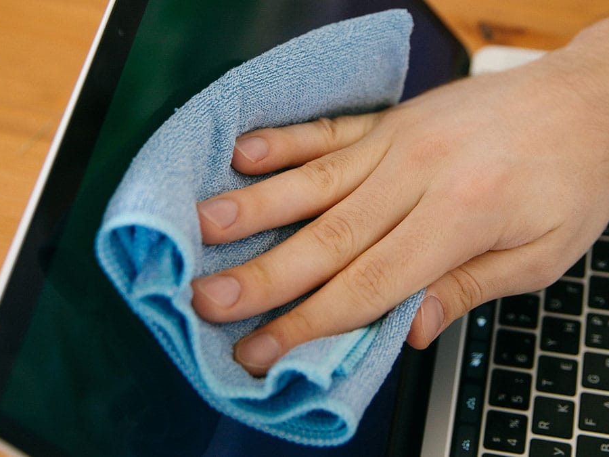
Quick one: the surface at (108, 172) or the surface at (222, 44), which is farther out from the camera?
the surface at (222, 44)
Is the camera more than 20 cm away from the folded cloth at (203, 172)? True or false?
true
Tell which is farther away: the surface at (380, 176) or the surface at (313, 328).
the surface at (380, 176)
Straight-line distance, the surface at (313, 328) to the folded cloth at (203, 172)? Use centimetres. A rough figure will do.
approx. 7 cm
